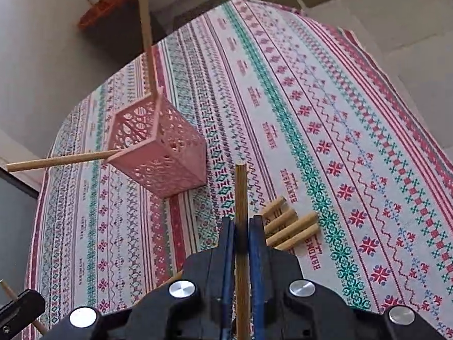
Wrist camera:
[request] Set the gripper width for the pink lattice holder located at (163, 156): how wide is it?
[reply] The pink lattice holder located at (163, 156): about 12.4 cm.
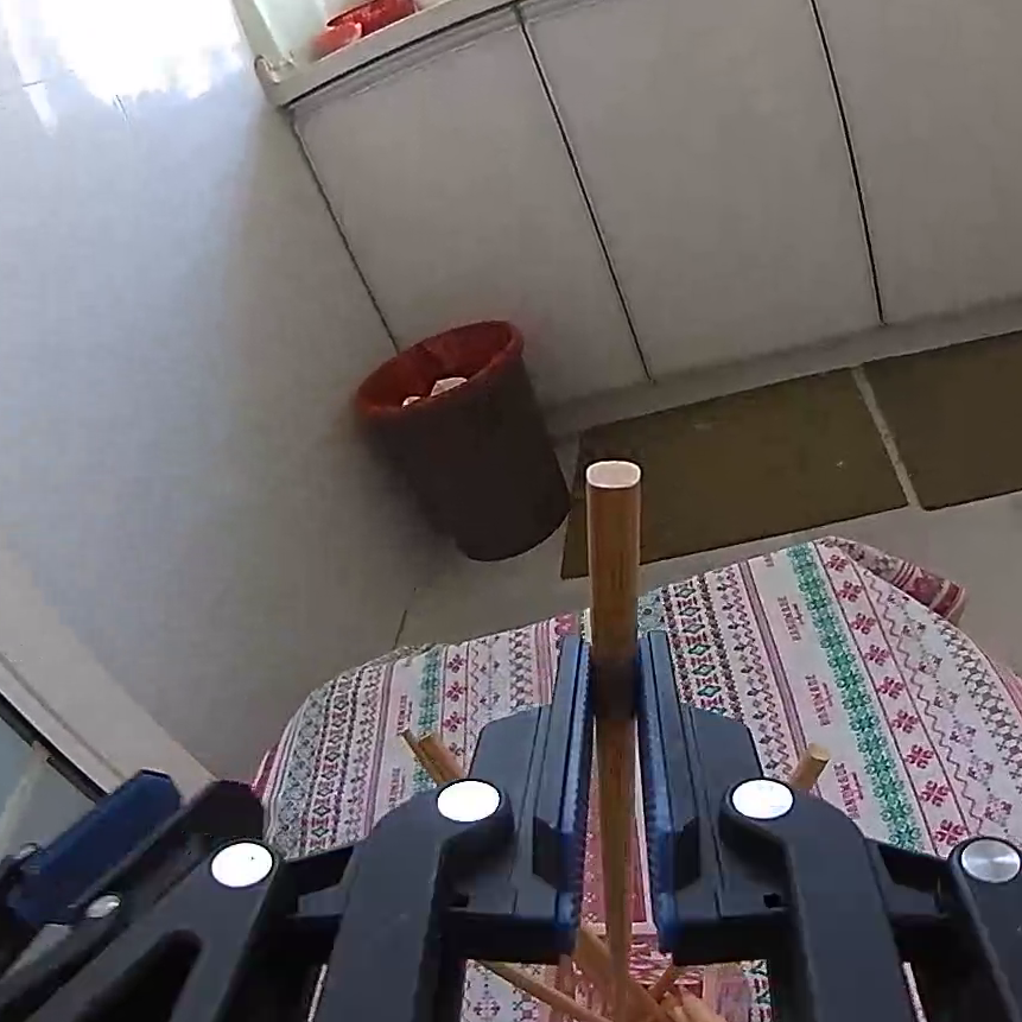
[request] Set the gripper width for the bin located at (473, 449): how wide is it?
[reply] The bin located at (473, 449): about 22.7 cm.
